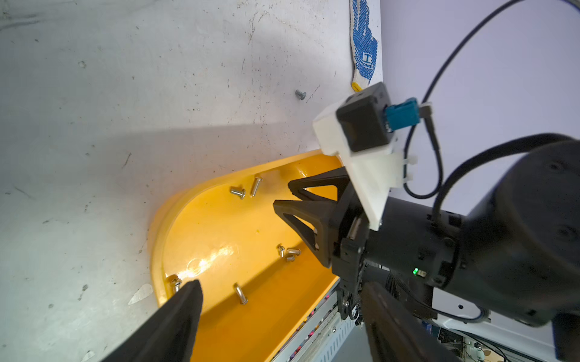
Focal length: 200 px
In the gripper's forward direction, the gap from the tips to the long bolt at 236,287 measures 9 centimetres.
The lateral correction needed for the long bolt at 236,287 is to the left.
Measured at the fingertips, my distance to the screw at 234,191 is 15 centimetres.
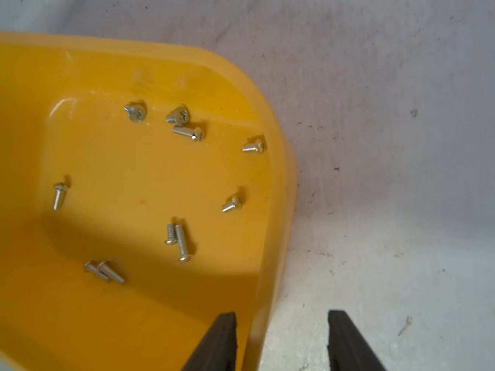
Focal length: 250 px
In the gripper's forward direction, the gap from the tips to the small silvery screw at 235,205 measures 7 centimetres.
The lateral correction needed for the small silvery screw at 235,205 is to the left.
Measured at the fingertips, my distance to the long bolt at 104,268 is 17 centimetres.
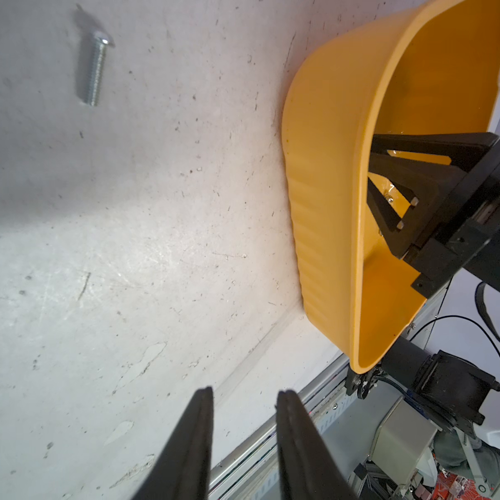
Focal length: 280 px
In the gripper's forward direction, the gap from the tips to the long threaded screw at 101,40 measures 5 centimetres.
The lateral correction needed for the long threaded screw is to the left.
